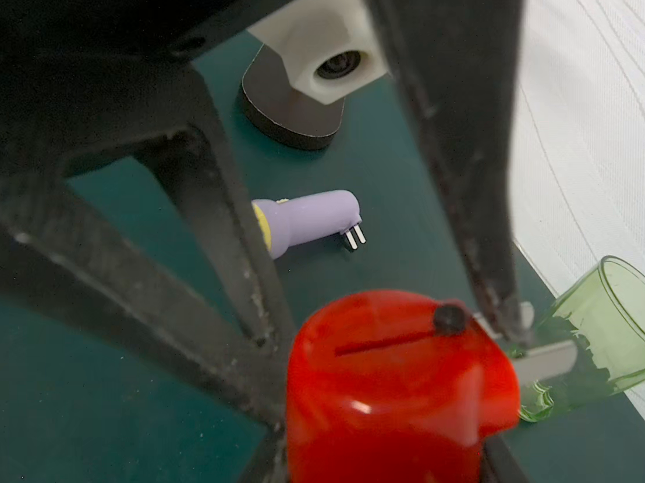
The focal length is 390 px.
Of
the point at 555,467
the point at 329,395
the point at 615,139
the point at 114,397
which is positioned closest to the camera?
the point at 329,395

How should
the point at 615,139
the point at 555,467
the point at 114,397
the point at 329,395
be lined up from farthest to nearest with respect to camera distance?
the point at 615,139 > the point at 555,467 > the point at 114,397 > the point at 329,395

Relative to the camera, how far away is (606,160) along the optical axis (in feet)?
1.387

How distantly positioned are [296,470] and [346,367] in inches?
0.77

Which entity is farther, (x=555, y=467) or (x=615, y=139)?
(x=615, y=139)

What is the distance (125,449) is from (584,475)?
14.91 inches

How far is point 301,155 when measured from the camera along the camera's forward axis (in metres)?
0.443

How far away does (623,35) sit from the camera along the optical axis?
39.1cm

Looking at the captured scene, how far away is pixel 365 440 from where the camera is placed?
0.221ft

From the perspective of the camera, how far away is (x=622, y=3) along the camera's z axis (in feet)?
1.266

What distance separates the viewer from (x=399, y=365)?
71 mm

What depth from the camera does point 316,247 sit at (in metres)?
0.373

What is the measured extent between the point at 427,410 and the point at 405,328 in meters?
0.015

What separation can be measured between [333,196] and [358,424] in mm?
296

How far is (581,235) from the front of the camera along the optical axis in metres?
0.459

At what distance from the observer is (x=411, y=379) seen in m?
0.069

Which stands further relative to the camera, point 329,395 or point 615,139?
point 615,139

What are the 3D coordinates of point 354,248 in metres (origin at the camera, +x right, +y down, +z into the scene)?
(0.034, 0.005, 0.382)

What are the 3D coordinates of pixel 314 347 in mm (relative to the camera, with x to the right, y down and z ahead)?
(-1, 18, 76)

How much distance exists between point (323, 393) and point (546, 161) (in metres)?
0.521

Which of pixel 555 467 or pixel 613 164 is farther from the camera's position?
pixel 613 164

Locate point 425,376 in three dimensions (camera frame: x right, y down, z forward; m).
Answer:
(0.019, 0.022, 0.069)
